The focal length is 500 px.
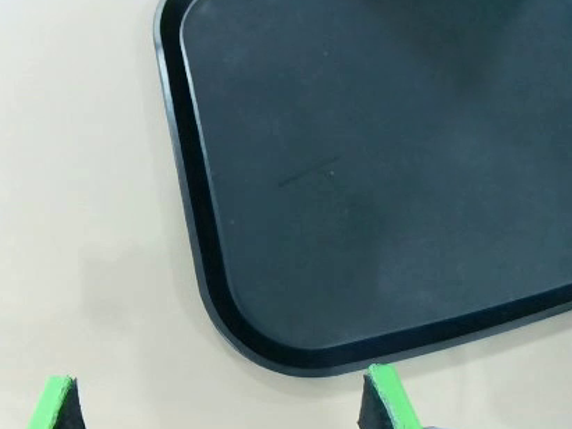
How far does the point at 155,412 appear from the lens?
24.8 centimetres

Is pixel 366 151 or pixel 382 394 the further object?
pixel 366 151

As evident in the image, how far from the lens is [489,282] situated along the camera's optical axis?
26.5 centimetres

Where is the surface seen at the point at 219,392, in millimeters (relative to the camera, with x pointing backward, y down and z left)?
(-252, 93, 34)

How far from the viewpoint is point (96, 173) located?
27.7 cm

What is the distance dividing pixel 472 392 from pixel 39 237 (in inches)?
10.28

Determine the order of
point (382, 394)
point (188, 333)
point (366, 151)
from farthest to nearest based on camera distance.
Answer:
point (366, 151)
point (188, 333)
point (382, 394)

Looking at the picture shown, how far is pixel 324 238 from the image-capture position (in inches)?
10.58

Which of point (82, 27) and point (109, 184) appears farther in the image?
point (82, 27)

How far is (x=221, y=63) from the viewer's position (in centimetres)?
29.1

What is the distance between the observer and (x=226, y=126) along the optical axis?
28.2cm

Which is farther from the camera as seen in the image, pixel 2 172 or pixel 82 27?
pixel 82 27

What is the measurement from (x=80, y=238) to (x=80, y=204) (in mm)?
21

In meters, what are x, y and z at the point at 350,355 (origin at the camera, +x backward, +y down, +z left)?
(-0.250, 0.072, -0.034)

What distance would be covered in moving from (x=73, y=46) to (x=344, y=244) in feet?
0.70

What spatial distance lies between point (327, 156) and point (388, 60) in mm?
75

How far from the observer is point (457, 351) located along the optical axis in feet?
0.85

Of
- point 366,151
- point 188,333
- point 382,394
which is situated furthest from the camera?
point 366,151

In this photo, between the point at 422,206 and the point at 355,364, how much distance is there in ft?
0.31

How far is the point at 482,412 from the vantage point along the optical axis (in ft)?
0.82

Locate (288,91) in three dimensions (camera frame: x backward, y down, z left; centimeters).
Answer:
(-28.8, -7.1, -0.3)

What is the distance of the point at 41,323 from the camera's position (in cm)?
25.6

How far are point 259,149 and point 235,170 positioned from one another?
0.058ft
